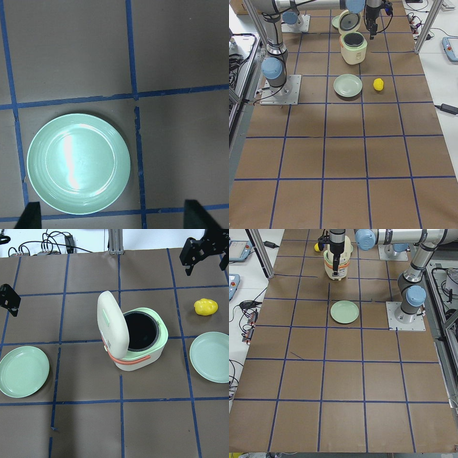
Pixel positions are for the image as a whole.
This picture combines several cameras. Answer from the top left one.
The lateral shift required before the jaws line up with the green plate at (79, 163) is 4 centimeters to the left.
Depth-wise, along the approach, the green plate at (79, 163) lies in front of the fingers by 32 centimeters.
